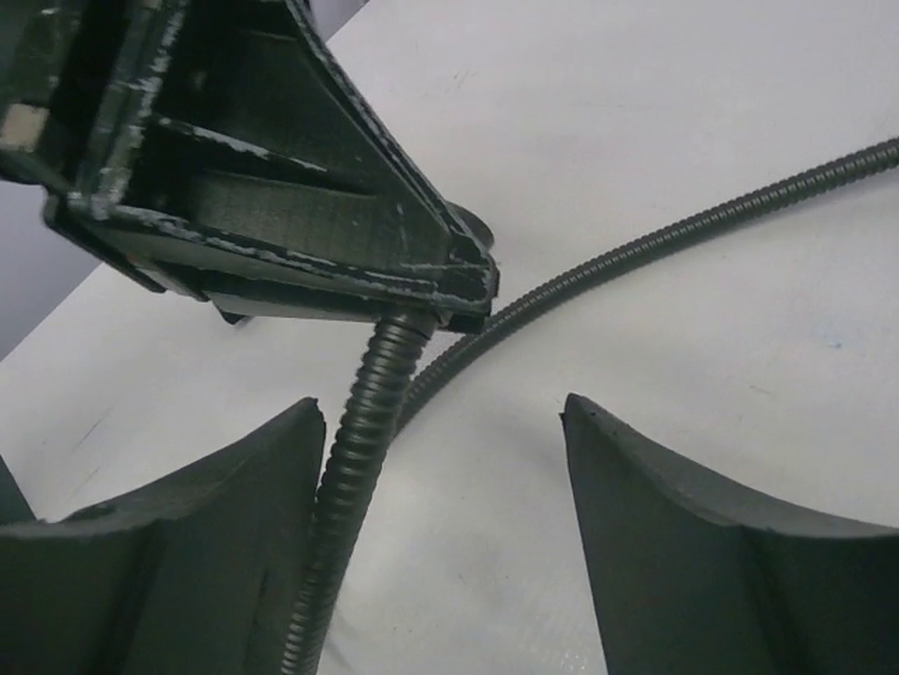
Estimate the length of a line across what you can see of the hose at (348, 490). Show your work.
True size ≈ 1.1 cm
Edge pixels: (322, 482), (369, 498)
Apparent size = sqrt((369 - 322)^2 + (498 - 482)^2) = 50 px
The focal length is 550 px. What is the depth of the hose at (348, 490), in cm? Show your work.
Depth = focal length * true size / apparent size = 550 * 1.1 / 50 = 12.1 cm
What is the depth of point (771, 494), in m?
0.208
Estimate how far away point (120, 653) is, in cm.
6.2
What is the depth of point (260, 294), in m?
0.144
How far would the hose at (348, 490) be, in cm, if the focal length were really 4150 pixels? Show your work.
Depth = focal length * true size / apparent size = 4150 * 1.1 / 50 = 91.3 cm
